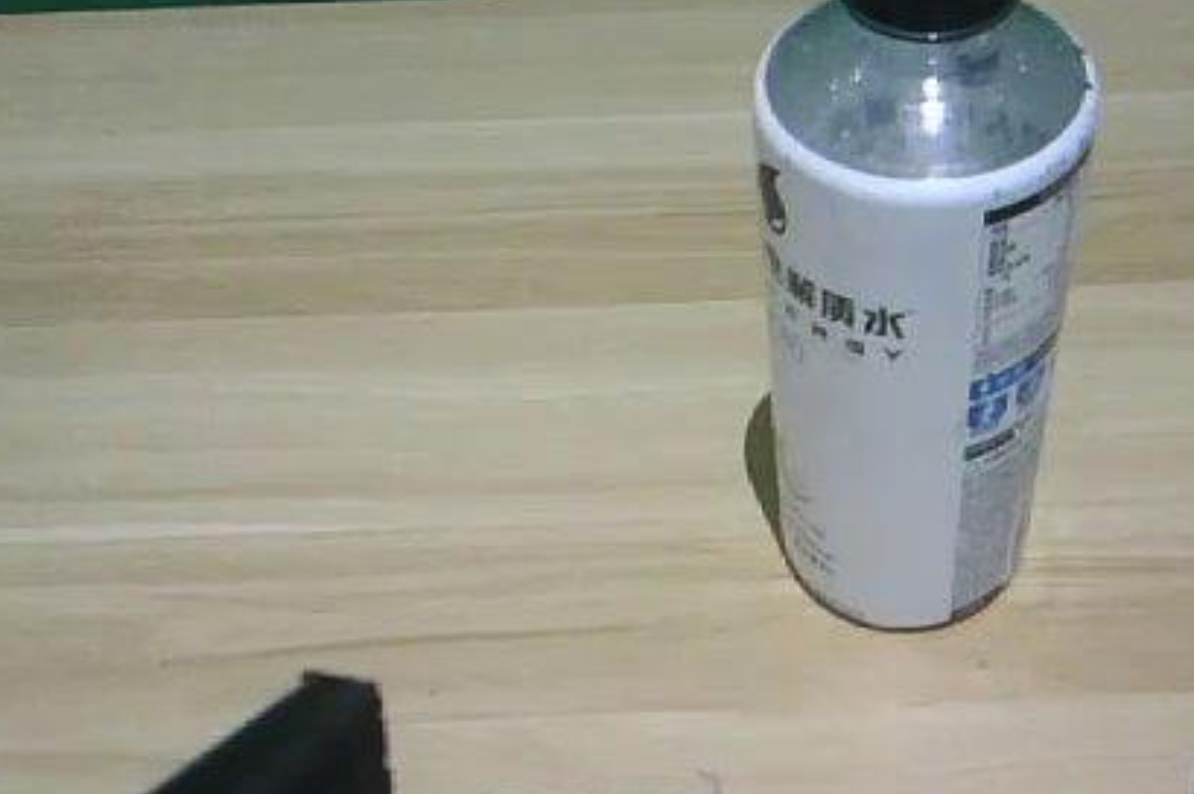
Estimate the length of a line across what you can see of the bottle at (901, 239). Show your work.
Real size ~ 5.9 cm
Edges: (766, 239), (1072, 239)
Size in pixels = 1072 - 766 = 306 px
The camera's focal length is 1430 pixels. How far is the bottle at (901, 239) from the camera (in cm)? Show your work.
Distance = focal length * real size / size in pixels = 1430 * 5.9 / 306 = 27.6 cm
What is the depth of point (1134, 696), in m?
0.356
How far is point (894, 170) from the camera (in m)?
0.251
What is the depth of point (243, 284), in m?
0.457
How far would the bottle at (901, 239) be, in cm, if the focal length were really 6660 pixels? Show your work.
Distance = focal length * real size / size in pixels = 6660 * 5.9 / 306 = 128.4 cm
